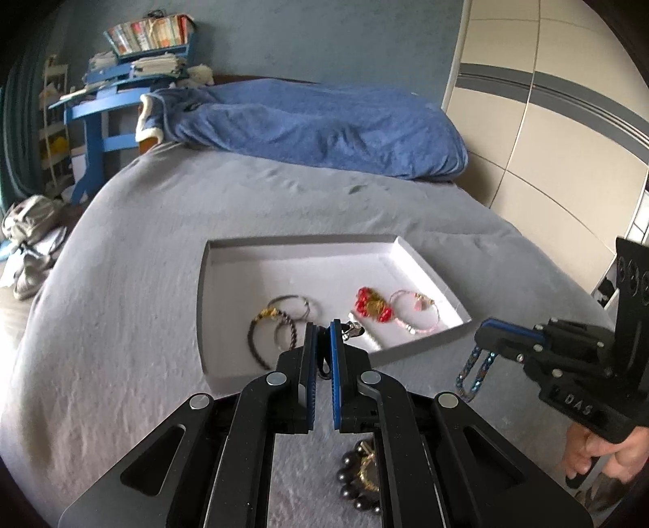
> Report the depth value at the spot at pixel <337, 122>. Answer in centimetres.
86.8 cm
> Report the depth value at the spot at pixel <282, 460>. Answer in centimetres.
14.7 cm
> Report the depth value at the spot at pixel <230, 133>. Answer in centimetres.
75.7 cm
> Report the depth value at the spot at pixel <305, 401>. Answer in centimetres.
7.2 cm
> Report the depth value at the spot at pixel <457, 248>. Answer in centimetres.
49.9 cm
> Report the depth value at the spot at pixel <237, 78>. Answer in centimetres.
115.7 cm
